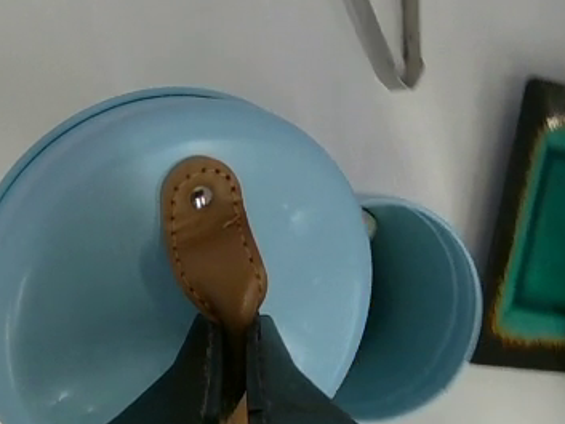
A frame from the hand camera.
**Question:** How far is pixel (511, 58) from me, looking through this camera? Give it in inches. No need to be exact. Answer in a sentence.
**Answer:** Measured from the camera, pixel (511, 58) is 18in away.

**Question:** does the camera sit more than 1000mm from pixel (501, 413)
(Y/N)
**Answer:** N

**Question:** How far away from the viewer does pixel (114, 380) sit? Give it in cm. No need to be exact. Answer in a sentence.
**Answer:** Seen from the camera, pixel (114, 380) lies at a depth of 14cm.

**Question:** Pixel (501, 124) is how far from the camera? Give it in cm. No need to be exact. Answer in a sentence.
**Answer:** The distance from the camera to pixel (501, 124) is 47cm.

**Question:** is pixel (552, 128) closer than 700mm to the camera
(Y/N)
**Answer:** Y

